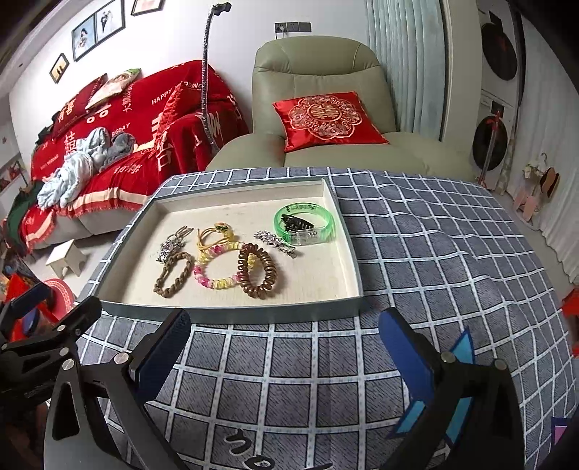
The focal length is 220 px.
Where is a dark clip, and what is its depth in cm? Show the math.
Position in the image: (295, 221)
Edge pixels: (283, 222), (313, 225)
Apparent size = sqrt((313 - 283)**2 + (225 - 222)**2) = 30 px
Actual size ~ 3.7 cm
Distance from the camera = focal length * actual size / apparent size = 220 * 3.7 / 30 = 27.1 cm
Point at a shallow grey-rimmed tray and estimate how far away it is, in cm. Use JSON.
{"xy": [232, 318], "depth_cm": 18.7}
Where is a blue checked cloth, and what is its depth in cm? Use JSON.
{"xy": [416, 253], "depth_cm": 24.1}
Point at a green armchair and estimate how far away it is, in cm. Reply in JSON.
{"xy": [318, 69], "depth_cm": 88.9}
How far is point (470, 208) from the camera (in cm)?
29.9
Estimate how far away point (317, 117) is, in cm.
78.2
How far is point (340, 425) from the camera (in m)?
0.125
